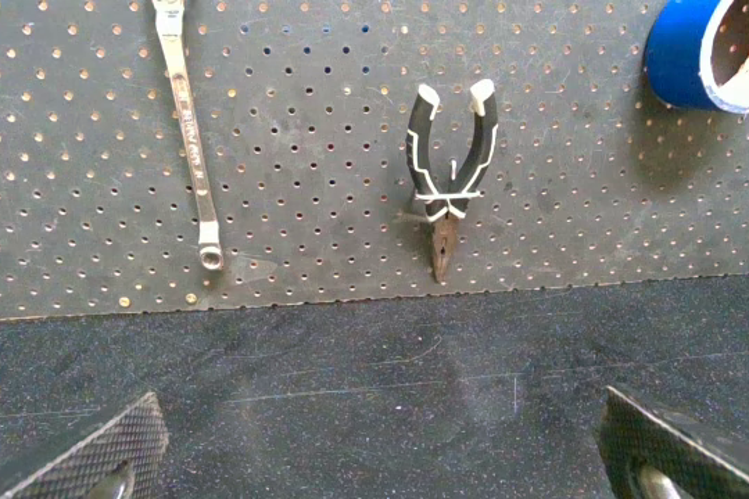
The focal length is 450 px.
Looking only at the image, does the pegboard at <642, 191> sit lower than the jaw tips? no
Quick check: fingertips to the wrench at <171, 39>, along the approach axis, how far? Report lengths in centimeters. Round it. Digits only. 23
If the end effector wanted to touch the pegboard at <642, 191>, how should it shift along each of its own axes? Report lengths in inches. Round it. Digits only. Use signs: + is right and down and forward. [+9, +2, +11]
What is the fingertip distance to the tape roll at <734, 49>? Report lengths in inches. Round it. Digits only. 15
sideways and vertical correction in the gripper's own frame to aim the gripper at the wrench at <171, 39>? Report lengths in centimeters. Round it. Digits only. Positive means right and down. [-13, -7]
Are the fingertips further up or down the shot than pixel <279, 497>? up
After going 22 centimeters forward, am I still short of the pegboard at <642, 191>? yes
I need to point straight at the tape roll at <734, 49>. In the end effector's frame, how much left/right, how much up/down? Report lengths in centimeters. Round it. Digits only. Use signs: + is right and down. [+25, -6]
